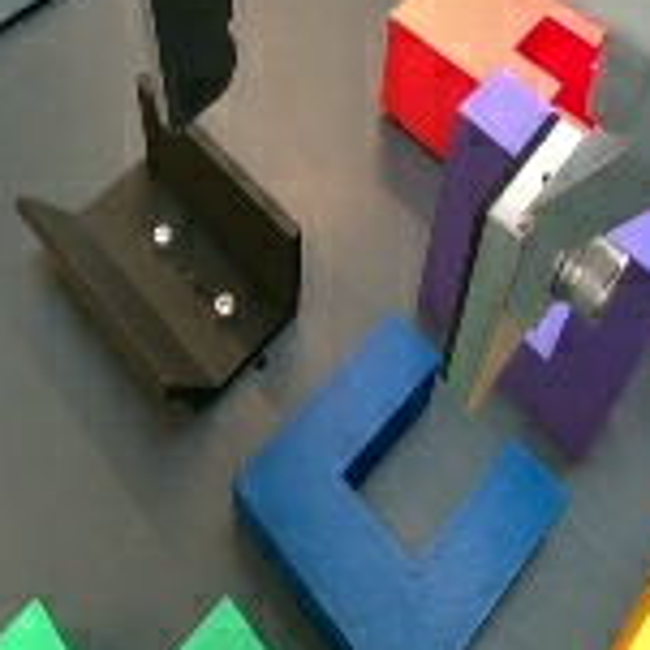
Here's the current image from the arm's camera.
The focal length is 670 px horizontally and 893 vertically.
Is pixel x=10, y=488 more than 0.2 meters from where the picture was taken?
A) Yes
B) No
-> A) Yes
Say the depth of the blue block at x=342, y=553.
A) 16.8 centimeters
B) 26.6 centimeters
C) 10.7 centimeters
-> B) 26.6 centimeters
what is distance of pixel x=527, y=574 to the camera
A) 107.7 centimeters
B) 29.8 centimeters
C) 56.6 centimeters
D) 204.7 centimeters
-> B) 29.8 centimeters
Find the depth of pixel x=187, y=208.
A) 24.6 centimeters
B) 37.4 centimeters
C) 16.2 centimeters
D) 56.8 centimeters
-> B) 37.4 centimeters
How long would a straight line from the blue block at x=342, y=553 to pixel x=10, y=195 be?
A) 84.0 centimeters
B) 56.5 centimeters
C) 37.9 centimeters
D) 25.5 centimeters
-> D) 25.5 centimeters
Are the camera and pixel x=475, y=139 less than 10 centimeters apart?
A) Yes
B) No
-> B) No
